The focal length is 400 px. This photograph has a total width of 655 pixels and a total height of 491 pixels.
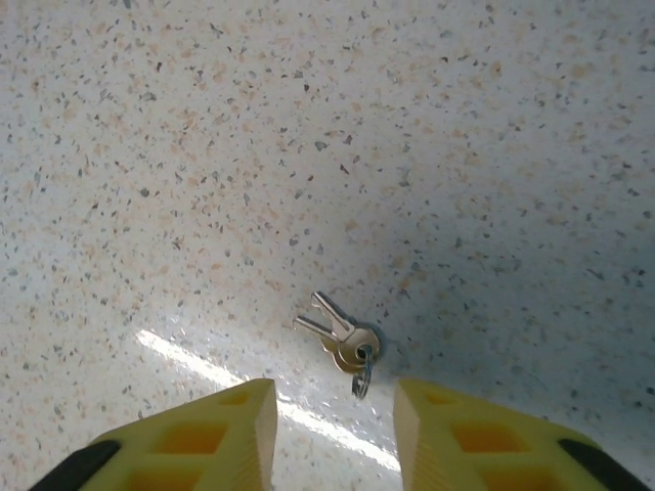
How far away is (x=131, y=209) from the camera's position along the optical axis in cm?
15.5

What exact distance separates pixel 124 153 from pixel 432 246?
0.122 metres

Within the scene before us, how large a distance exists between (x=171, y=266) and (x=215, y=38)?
87 millimetres

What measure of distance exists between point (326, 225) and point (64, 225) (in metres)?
0.109

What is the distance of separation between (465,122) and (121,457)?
0.413 feet

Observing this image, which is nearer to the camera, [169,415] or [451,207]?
[169,415]

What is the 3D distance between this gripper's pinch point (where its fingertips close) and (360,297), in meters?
0.049

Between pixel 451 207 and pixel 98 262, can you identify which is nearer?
pixel 451 207

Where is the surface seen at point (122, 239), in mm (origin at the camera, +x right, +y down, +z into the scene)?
(-81, -4, 156)

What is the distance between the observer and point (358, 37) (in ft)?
0.447

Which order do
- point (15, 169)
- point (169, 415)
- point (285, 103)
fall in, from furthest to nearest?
point (15, 169), point (285, 103), point (169, 415)

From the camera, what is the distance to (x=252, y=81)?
144 millimetres

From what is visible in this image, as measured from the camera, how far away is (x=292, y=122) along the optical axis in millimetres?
141

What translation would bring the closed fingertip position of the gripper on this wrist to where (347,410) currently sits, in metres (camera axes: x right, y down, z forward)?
(0.005, 0.021, 0.046)

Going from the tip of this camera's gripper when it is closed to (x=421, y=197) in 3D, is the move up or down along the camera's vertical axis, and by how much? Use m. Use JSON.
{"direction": "up", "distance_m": 0.052}

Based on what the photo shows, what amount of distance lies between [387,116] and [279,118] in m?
0.038

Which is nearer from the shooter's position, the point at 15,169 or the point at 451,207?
the point at 451,207

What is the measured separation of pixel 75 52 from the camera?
0.160m

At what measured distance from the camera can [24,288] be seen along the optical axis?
16.6cm

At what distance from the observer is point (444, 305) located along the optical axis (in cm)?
13.2

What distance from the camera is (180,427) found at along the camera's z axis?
72 millimetres

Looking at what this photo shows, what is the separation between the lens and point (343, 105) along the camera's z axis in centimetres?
13.8

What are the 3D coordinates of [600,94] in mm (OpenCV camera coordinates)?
(83, -47, 121)

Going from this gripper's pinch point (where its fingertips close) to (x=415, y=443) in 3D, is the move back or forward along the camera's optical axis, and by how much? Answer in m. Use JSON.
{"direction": "back", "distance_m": 0.019}

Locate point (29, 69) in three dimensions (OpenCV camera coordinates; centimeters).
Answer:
(-12.4, -7.5, 16.4)

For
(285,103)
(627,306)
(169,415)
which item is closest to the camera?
(169,415)

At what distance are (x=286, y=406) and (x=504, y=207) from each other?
101 millimetres
